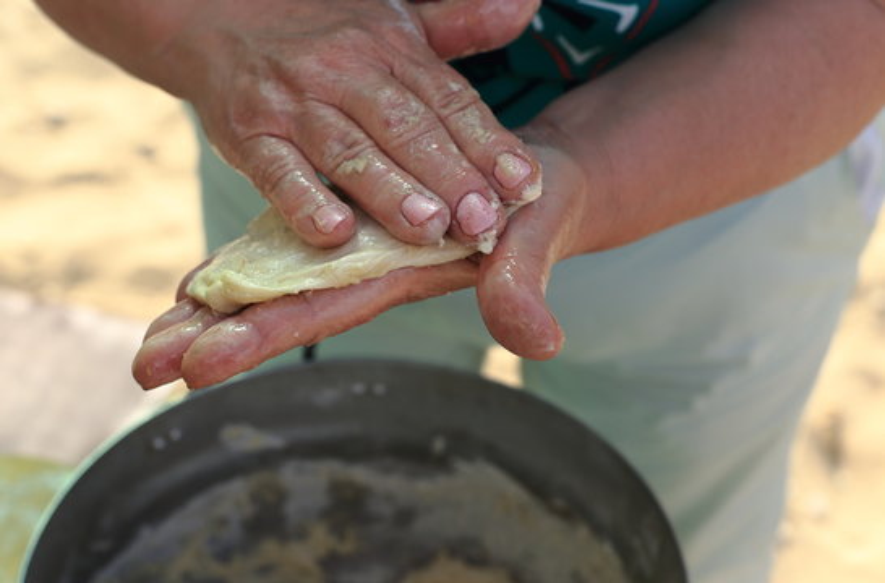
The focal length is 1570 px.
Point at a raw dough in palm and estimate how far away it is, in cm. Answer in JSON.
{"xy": [305, 263], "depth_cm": 60.6}
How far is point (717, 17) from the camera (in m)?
0.666
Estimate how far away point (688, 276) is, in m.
0.738
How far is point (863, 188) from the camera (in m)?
0.750
